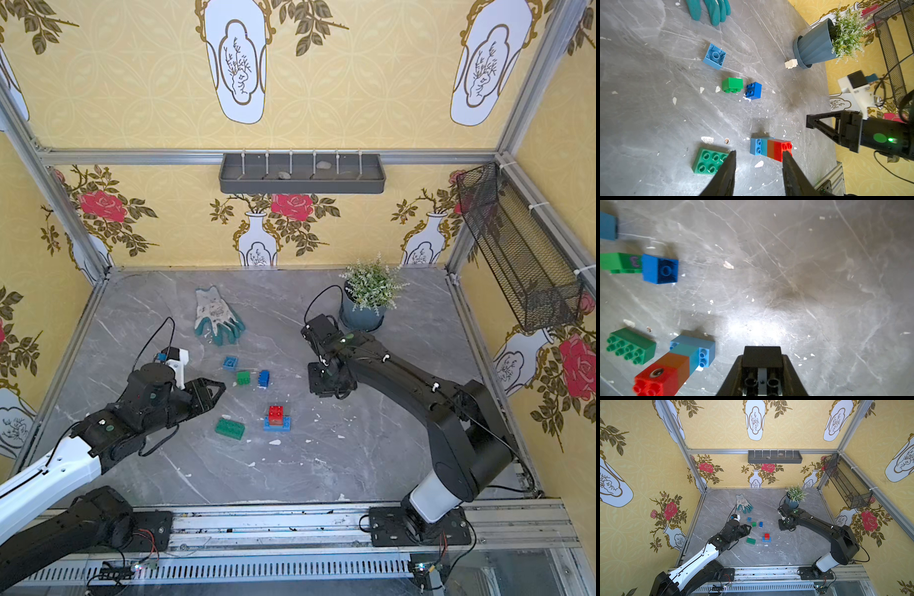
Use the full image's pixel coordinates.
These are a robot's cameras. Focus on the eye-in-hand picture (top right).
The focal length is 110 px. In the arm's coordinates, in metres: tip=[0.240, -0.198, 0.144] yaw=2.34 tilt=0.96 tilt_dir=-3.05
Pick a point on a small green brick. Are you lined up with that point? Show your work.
Small green brick: pixel (732, 84)
Going straight down, the gripper lands at: (707, 139)
Offset right in the image ≈ 0.027 m
Offset up in the image ≈ 0.093 m
Image right, in the arm's axes = (cos(yaw), sin(yaw)) = (cos(2.34), sin(2.34)) = (-0.696, 0.718)
Image up, in the arm's axes = (-sin(yaw), cos(yaw)) = (-0.718, -0.696)
Move = offset right × image right + offset up × image up = 0.027 × (-0.696, 0.718) + 0.093 × (-0.718, -0.696) = (-0.086, -0.045) m
Goal = tip + move = (0.240, -0.198) + (-0.086, -0.045) = (0.154, -0.243) m
Length of the move = √((-0.086)² + (-0.045)²) = 0.097 m
Lined up (within 0.02 m)? 0.097 ≥ 0.02, so no
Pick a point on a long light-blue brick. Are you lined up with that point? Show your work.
Long light-blue brick: pixel (758, 146)
Going straight down, the gripper lands at: (707, 139)
Offset right in the image ≈ 0.104 m
Offset up in the image ≈ -0.022 m
Image right, in the arm's axes = (cos(yaw), sin(yaw)) = (cos(2.34), sin(2.34)) = (-0.696, 0.718)
Image up, in the arm's axes = (-sin(yaw), cos(yaw)) = (-0.718, -0.696)
Move = offset right × image right + offset up × image up = 0.104 × (-0.696, 0.718) + (-0.022) × (-0.718, -0.696) = (-0.057, 0.090) m
Goal = tip + move = (0.240, -0.198) + (-0.057, 0.090) = (0.183, -0.108) m
Length of the move = √((-0.057)² + 0.090²) = 0.107 m
Lined up (within 0.02 m)? 0.107 ≥ 0.02, so no
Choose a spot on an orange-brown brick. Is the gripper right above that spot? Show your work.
Orange-brown brick: pixel (770, 149)
Going straight down, the gripper lands at: (707, 139)
Offset right in the image ≈ 0.110 m
Offset up in the image ≈ -0.023 m
Image right, in the arm's axes = (cos(yaw), sin(yaw)) = (cos(2.34), sin(2.34)) = (-0.696, 0.718)
Image up, in the arm's axes = (-sin(yaw), cos(yaw)) = (-0.718, -0.696)
Move = offset right × image right + offset up × image up = 0.110 × (-0.696, 0.718) + (-0.023) × (-0.718, -0.696) = (-0.060, 0.095) m
Goal = tip + move = (0.240, -0.198) + (-0.060, 0.095) = (0.180, -0.103) m
Length of the move = √((-0.060)² + 0.095²) = 0.112 m
Lined up (within 0.02 m)? 0.112 ≥ 0.02, so no
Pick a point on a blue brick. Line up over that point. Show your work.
Blue brick: pixel (753, 90)
Going straight down, the gripper lands at: (707, 139)
Offset right in the image ≈ 0.080 m
Offset up in the image ≈ 0.091 m
Image right, in the arm's axes = (cos(yaw), sin(yaw)) = (cos(2.34), sin(2.34)) = (-0.696, 0.718)
Image up, in the arm's axes = (-sin(yaw), cos(yaw)) = (-0.718, -0.696)
Move = offset right × image right + offset up × image up = 0.080 × (-0.696, 0.718) + 0.091 × (-0.718, -0.696) = (-0.121, -0.006) m
Goal = tip + move = (0.240, -0.198) + (-0.121, -0.006) = (0.119, -0.204) m
Length of the move = √((-0.121)² + (-0.006)²) = 0.121 m
Lined up before the move (within 0.02 m)? 0.121 ≥ 0.02, so no
